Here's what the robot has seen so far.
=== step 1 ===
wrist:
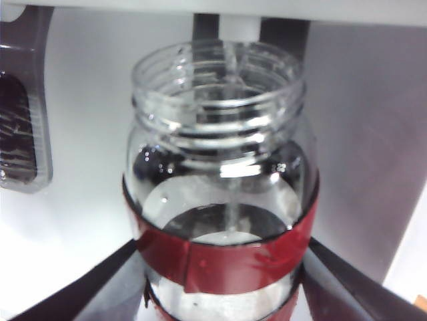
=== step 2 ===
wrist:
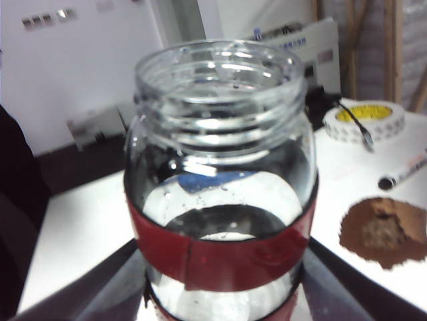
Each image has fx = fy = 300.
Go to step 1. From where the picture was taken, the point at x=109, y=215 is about 16.7 cm away.
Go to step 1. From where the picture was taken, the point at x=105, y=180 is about 15.0 cm away.
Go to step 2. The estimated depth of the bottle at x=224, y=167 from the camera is 6.8 cm.
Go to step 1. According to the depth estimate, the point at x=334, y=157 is 10.3 cm from the camera.
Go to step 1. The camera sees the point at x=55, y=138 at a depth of 14.0 cm.
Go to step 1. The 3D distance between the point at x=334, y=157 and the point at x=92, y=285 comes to 8.2 cm.
